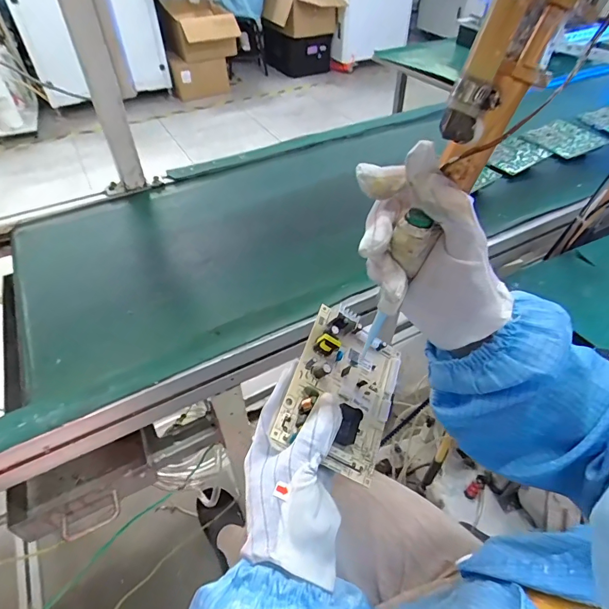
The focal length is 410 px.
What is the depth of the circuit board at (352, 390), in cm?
37.2
